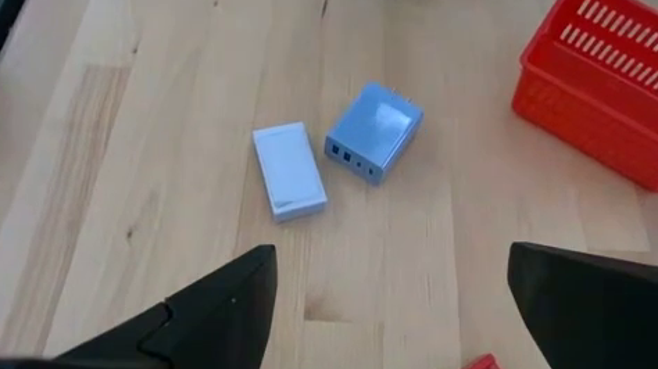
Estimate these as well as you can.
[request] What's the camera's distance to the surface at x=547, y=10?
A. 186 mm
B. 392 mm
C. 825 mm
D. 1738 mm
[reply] B
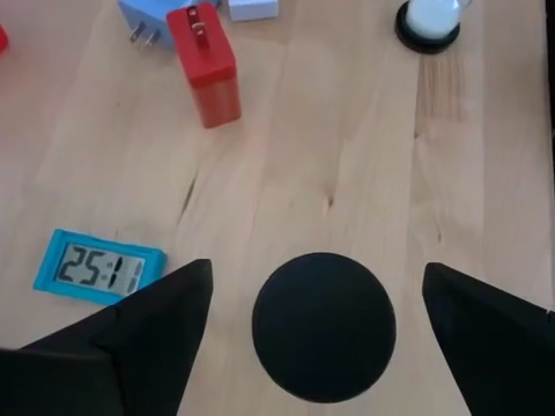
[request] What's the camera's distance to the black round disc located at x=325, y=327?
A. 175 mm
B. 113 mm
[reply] B
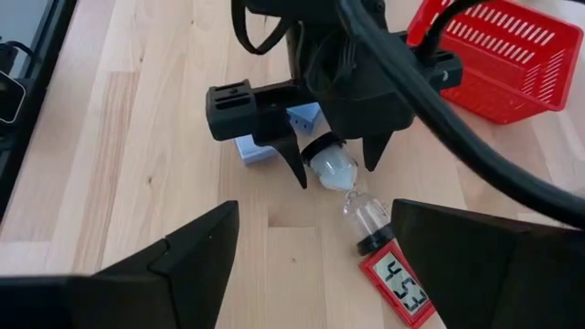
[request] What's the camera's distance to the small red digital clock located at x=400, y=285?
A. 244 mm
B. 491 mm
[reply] A
